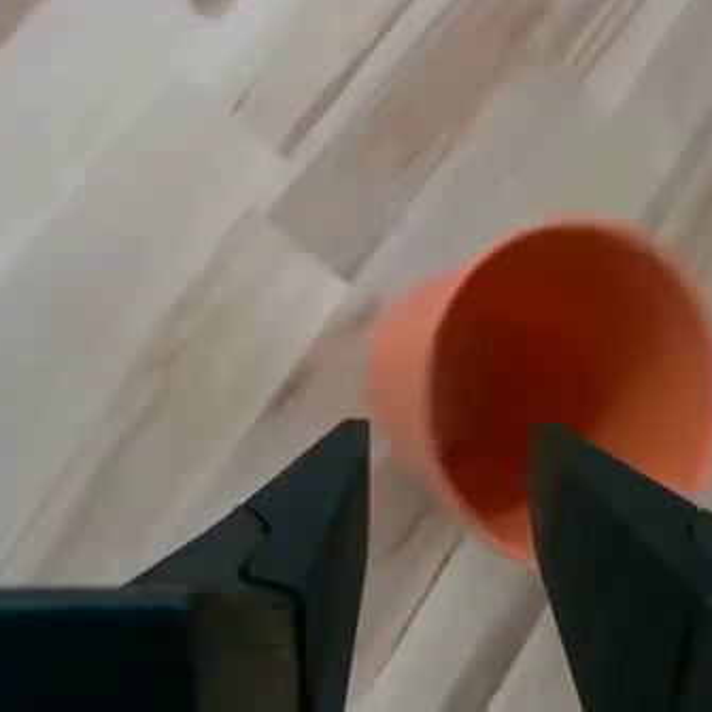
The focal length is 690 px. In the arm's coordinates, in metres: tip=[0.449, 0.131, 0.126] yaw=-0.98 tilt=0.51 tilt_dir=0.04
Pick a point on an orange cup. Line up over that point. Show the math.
Orange cup: pixel (502, 368)
Going straight down, the gripper lands at: (316, 421)
Error right in the picture ≈ 0.055 m
Error up in the picture ≈ 0.017 m
Picture right, in the arm's axes = (cos(yaw), sin(yaw)) = (cos(-0.98), sin(-0.98)) = (0.557, -0.830)
Picture up, in the arm's axes = (-sin(yaw), cos(yaw)) = (0.830, 0.557)
Move = error right · picture right + error up · picture up = 0.055 · (0.557, -0.830) + 0.017 · (0.830, 0.557) = (0.045, -0.036) m
Target = tip + move = (0.449, 0.131) + (0.045, -0.036) = (0.494, 0.095) m
Distance to move = √(0.045² + (-0.036)²) = 0.058 m
Lined up already (within 0.02 m)? 0.058 ≥ 0.02, so no
